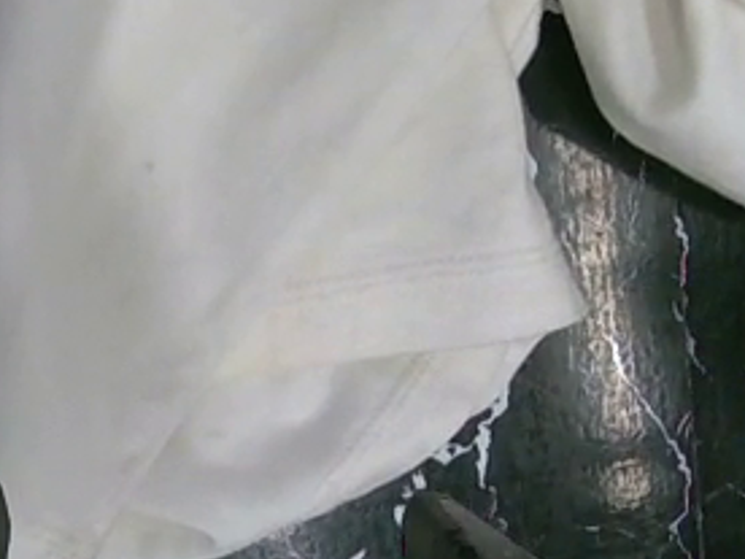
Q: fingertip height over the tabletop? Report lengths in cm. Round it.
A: approx. 11 cm
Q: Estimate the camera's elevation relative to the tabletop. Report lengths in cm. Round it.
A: approx. 25 cm
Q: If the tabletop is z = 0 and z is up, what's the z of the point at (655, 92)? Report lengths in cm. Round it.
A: approx. 3 cm
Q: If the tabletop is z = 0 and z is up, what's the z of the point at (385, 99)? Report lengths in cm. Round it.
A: approx. 3 cm
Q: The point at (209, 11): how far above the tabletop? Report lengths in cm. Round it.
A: approx. 2 cm
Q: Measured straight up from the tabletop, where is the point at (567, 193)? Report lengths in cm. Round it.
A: approx. 0 cm
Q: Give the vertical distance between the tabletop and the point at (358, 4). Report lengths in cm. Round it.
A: approx. 3 cm
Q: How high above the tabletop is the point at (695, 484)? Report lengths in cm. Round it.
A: approx. 0 cm
